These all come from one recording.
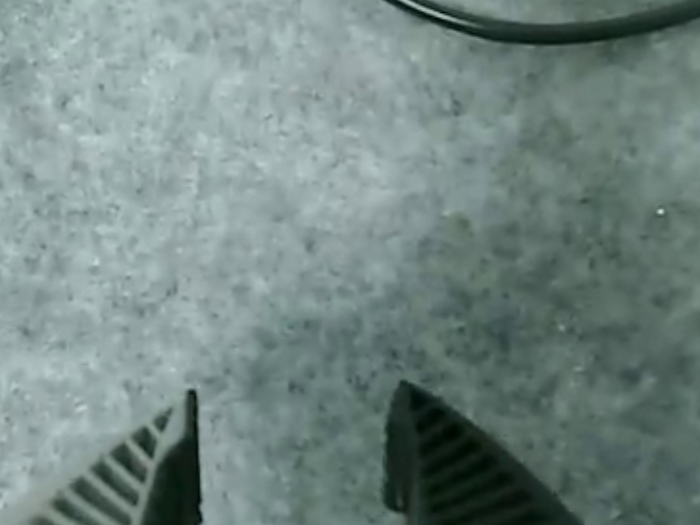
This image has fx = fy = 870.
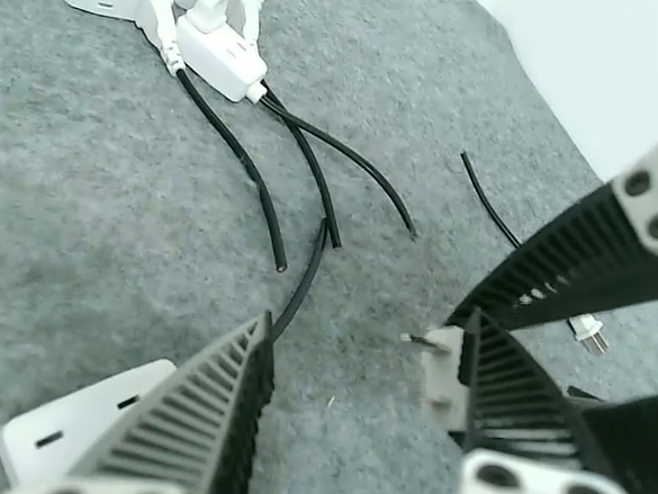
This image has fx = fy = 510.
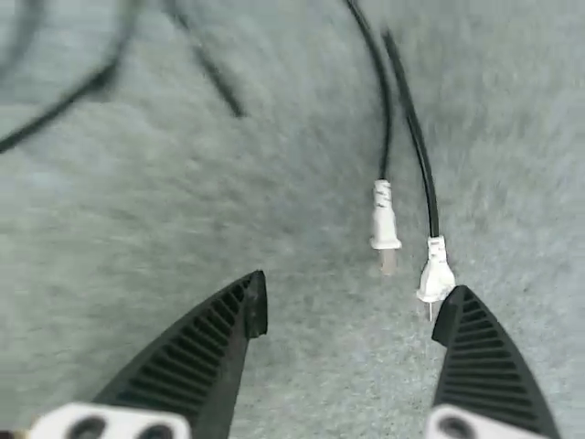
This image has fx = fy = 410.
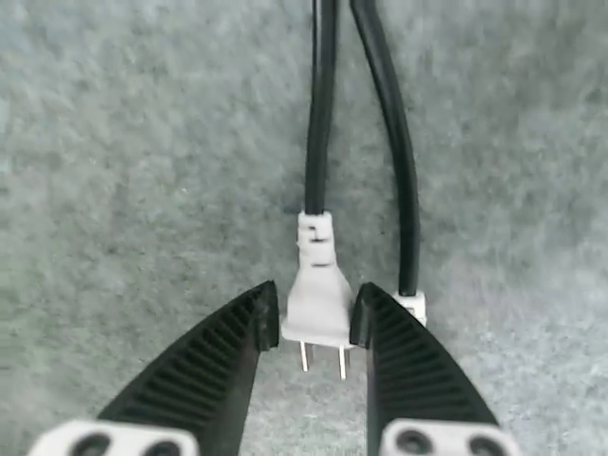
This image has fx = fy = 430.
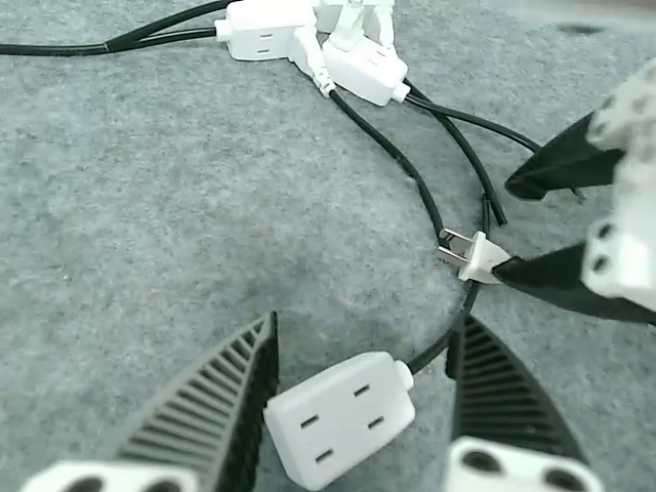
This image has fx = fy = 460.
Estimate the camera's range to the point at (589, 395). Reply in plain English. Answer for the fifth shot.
The point at (589, 395) sits 18.3 centimetres from the camera.
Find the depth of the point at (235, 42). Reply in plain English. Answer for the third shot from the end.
By my estimate, the point at (235, 42) is 20.9 centimetres from the camera.
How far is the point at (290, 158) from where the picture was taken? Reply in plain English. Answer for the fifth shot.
Seen from the camera, the point at (290, 158) lies at a depth of 18.3 centimetres.
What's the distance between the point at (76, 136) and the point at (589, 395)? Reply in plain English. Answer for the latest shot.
The point at (76, 136) and the point at (589, 395) sit about 21.5 centimetres from each other.
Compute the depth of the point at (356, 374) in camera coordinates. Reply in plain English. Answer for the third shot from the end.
The point at (356, 374) lies at roughly 26.3 centimetres from the camera.
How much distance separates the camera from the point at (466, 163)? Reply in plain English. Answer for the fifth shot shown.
The camera is separated from the point at (466, 163) by 20.5 centimetres.
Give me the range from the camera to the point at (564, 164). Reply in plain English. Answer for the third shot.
In camera coordinates, the point at (564, 164) has a depth of 26.0 centimetres.
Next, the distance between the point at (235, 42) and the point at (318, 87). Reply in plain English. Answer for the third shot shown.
A string stretched from the point at (235, 42) to the point at (318, 87) would measure 4.8 centimetres.
